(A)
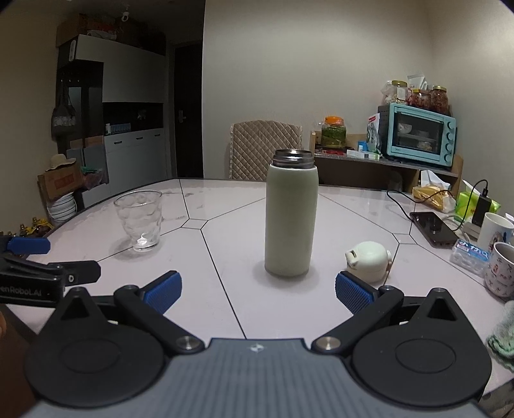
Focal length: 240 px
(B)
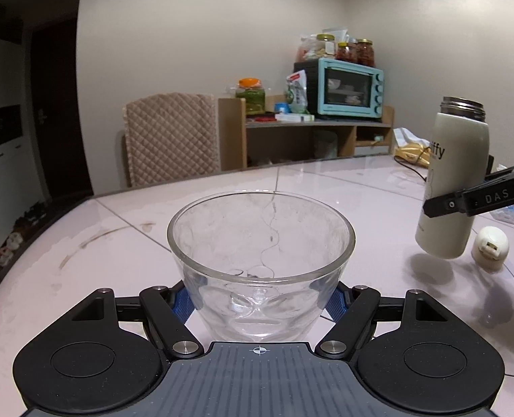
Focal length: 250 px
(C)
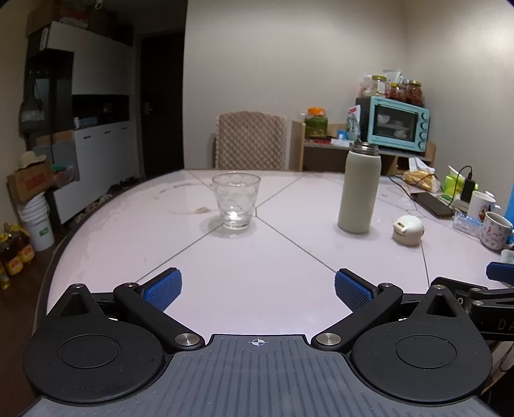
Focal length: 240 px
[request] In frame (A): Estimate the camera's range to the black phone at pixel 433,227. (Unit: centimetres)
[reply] 42.3 cm
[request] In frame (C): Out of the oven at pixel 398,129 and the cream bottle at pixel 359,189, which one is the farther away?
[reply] The oven
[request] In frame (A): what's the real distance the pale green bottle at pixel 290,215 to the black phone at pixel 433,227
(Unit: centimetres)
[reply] 37.8 cm
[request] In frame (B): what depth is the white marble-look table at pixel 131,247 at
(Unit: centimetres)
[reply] 29.5 cm
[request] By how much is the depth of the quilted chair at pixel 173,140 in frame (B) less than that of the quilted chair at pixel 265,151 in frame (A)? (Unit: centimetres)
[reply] 31.0 cm
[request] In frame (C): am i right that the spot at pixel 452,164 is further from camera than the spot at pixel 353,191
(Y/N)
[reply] Y
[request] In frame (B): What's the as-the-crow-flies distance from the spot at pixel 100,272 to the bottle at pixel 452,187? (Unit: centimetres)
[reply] 38.3 cm
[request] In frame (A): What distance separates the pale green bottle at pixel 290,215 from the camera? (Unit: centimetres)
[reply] 28.4 cm
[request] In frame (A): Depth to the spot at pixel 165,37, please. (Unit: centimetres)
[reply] 243.8 cm
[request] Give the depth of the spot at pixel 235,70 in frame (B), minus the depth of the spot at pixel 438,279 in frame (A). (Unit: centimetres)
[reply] 86.2 cm
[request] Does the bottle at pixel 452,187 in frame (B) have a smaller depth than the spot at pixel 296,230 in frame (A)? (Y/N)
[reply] Y
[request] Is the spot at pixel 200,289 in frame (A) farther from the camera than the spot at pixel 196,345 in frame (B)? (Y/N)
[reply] Y
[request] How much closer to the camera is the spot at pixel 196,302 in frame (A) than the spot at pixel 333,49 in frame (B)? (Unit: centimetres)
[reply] 73.3 cm
